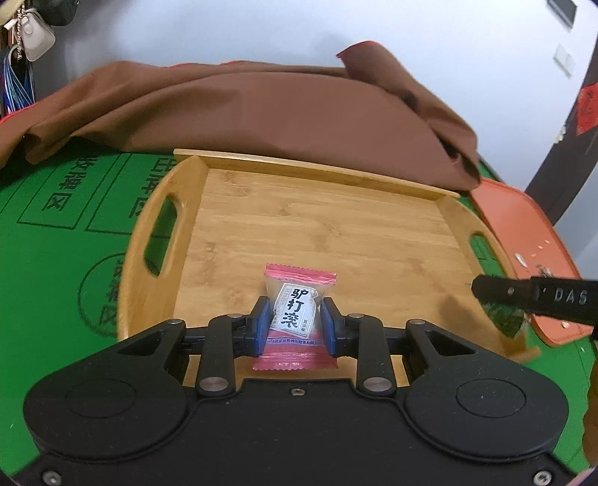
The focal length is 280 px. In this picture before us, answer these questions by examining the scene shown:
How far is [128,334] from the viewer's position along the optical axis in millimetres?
134

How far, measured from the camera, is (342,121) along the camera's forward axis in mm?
365

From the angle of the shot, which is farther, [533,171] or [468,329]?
[533,171]

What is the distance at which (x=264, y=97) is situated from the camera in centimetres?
32.3

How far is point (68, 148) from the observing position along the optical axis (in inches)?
11.30

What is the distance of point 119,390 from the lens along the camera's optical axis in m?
0.05

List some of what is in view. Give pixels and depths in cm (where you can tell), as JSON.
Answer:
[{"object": "green packet", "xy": [505, 318]}, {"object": "brown cloth", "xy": [262, 112], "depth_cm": 31.8}, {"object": "bamboo tray", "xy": [336, 224], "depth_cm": 27.3}]

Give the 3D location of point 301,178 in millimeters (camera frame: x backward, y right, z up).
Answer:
(-314, 4, 65)

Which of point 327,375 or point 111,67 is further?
point 111,67

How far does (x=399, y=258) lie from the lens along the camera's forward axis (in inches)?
10.23

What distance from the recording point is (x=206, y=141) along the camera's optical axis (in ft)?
0.99

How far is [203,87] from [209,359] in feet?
1.04

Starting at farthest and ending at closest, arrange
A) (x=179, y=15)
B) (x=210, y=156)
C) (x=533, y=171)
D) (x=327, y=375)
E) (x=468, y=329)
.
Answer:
(x=533, y=171)
(x=179, y=15)
(x=210, y=156)
(x=468, y=329)
(x=327, y=375)

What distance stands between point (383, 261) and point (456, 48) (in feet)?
2.86

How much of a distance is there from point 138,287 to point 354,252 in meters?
0.18

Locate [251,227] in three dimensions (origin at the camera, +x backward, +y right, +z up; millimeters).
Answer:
(-247, -41, 7)

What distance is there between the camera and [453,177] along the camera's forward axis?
0.39 metres

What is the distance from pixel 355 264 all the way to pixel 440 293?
0.09 meters
